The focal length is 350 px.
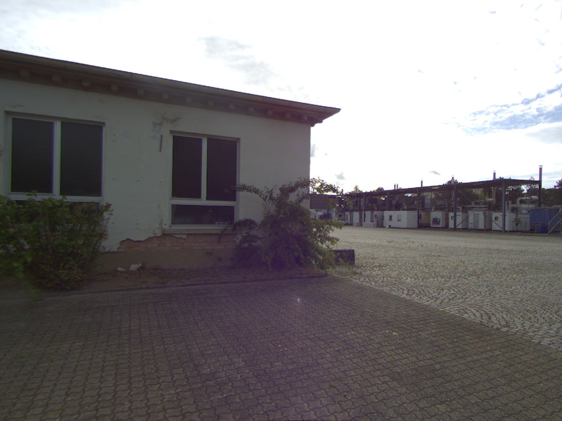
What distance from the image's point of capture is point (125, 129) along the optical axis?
25.8ft

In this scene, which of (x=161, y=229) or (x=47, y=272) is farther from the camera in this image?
(x=161, y=229)

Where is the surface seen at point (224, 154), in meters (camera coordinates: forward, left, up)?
(15.04, 2.38, 2.29)

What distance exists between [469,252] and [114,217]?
1335 cm

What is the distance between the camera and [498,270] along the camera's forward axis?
8.90 metres

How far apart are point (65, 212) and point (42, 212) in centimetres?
37

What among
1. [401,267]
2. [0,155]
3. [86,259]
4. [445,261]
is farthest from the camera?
[445,261]

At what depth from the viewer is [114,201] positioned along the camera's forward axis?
777 centimetres

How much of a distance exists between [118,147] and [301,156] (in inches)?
174

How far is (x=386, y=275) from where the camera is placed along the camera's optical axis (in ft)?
26.0

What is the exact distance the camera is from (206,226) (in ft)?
28.2

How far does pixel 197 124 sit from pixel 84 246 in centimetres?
368

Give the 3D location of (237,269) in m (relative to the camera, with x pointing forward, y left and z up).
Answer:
(7.77, 0.95, -1.27)

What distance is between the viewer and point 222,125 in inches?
343

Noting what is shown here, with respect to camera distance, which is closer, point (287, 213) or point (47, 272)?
point (47, 272)

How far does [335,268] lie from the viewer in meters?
8.75

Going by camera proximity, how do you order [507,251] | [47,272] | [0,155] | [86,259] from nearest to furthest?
1. [47,272]
2. [86,259]
3. [0,155]
4. [507,251]

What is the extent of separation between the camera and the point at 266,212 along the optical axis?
815 centimetres

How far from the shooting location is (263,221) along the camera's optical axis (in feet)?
24.3

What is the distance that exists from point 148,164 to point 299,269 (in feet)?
13.5

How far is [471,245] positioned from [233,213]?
13.9 m

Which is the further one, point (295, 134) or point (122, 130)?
point (295, 134)

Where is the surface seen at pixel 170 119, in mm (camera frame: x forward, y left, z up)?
(8202, 2542, 2018)
